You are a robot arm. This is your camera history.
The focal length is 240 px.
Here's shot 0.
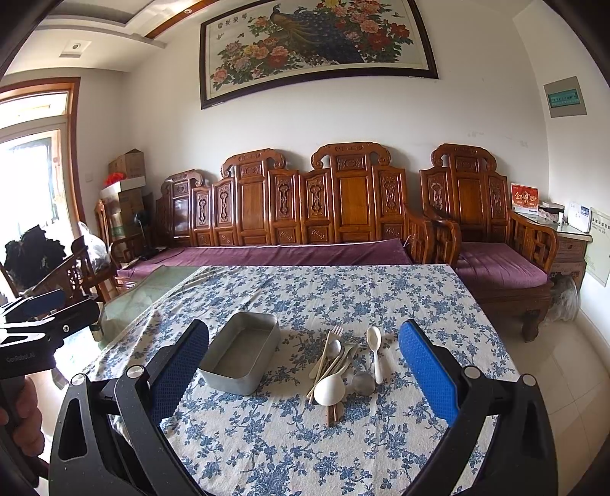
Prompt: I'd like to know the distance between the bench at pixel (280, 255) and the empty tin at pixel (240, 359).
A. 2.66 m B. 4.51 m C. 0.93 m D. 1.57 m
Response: C

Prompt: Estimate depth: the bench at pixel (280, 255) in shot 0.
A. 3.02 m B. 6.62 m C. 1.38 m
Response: C

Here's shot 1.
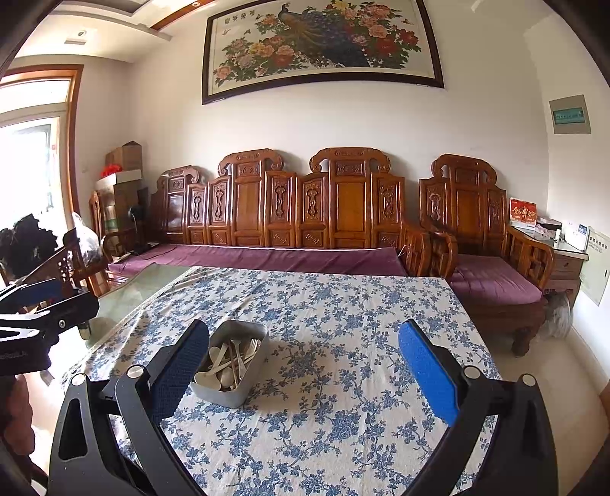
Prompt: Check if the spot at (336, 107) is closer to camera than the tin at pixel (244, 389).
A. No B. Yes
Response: A

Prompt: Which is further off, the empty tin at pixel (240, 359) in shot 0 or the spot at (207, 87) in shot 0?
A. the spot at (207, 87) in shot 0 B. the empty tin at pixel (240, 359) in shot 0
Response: A

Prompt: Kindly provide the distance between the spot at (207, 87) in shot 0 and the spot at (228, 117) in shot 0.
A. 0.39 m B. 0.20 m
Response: A

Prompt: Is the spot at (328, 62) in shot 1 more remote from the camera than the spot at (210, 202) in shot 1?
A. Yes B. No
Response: B

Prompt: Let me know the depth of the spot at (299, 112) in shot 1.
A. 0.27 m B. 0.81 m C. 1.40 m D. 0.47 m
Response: C

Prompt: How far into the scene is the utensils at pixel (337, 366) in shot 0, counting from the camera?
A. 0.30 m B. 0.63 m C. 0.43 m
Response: C

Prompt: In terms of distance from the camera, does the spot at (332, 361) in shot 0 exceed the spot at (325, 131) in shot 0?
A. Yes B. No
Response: B

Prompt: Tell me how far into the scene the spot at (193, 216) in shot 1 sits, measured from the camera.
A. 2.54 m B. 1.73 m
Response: B

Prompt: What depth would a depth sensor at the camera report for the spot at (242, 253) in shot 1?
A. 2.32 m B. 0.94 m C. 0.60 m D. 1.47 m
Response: D

